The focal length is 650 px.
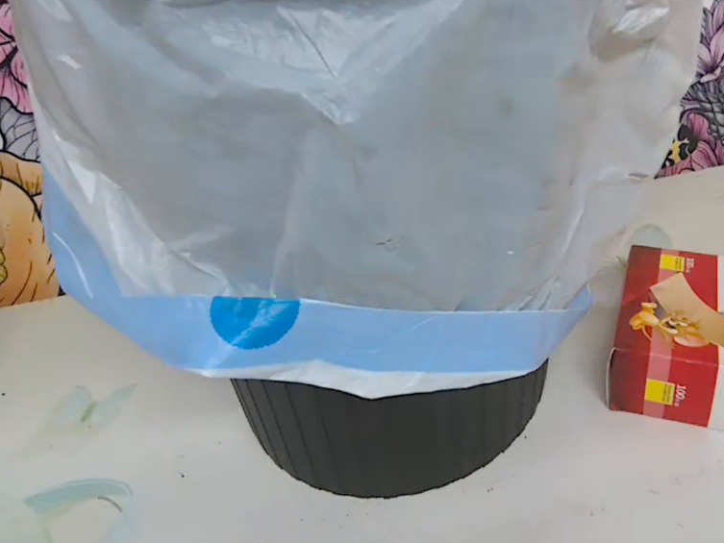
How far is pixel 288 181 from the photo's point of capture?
22.2cm

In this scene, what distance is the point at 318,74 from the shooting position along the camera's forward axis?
0.650 ft

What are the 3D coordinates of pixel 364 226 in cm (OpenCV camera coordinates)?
(0.3, -1.5, 22.9)

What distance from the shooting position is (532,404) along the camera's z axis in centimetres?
35.5

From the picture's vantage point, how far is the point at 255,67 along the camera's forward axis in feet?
0.659

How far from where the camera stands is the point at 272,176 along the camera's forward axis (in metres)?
0.222

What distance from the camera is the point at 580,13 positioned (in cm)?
20.0

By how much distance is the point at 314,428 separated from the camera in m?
0.324

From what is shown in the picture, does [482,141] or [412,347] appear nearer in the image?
[482,141]

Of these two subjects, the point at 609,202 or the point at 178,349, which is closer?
the point at 178,349

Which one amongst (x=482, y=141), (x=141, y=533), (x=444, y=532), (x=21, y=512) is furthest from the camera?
(x=21, y=512)

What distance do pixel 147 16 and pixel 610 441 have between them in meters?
0.290

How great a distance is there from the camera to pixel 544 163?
0.238m

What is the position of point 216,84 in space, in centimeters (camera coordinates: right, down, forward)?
(-4.1, -5.3, 20.6)

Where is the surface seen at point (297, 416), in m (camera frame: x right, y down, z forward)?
(-0.027, 0.064, 0.325)

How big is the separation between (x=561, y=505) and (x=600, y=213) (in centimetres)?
14.1

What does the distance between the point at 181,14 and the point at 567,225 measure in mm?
171

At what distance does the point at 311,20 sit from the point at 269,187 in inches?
2.17

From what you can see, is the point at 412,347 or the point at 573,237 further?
the point at 573,237

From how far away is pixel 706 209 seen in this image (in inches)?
20.17

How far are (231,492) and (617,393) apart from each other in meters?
0.215

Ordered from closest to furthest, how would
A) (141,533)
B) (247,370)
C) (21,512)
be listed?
1. (247,370)
2. (141,533)
3. (21,512)

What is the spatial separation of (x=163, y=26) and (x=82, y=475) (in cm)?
27.2
